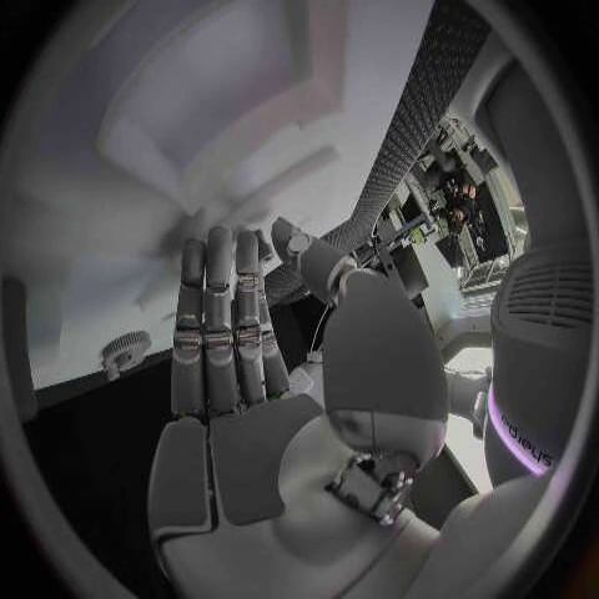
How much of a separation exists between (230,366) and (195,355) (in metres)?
0.019

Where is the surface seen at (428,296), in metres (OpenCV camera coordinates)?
(2.958, -0.048, 3.052)

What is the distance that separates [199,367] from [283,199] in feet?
0.329

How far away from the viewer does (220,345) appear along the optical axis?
8.4 cm

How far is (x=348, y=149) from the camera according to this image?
96mm

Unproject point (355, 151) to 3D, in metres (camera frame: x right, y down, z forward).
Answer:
(0.044, -0.087, 0.102)

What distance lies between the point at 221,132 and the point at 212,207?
0.042 meters

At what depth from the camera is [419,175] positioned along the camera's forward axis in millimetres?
1773

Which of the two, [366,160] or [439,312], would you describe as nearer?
[366,160]

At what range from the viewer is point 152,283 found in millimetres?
97

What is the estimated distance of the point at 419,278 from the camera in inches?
45.35

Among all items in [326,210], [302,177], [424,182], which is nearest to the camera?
[302,177]

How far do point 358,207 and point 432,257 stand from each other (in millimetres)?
3886

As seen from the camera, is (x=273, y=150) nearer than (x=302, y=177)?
Yes

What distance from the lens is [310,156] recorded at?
0.087m

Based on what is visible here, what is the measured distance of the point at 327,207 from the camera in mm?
166

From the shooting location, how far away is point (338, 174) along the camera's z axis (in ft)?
0.388
